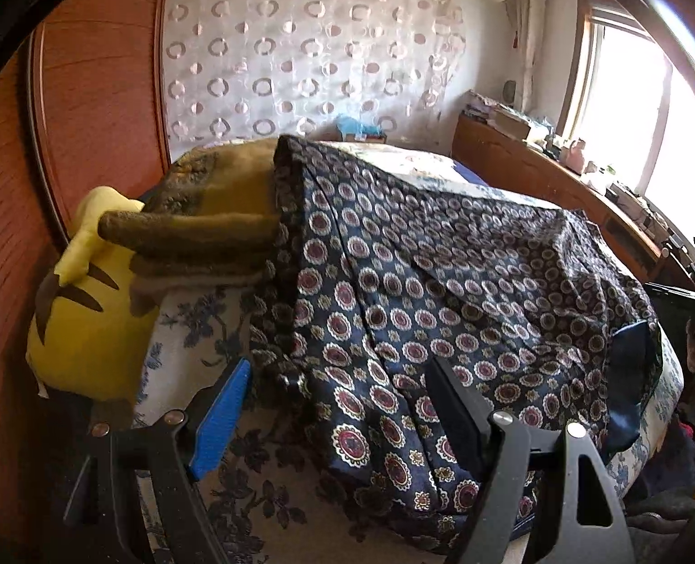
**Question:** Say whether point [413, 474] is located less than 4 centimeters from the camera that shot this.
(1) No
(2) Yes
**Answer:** 1

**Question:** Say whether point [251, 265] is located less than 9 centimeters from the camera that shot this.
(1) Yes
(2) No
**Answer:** 2

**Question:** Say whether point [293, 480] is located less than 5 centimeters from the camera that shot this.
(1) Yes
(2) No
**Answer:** 2

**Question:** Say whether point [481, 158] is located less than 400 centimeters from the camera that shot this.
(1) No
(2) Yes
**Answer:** 2

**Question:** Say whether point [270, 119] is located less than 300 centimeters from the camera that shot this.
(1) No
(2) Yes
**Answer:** 2

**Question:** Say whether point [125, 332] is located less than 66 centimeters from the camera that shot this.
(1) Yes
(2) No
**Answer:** 1

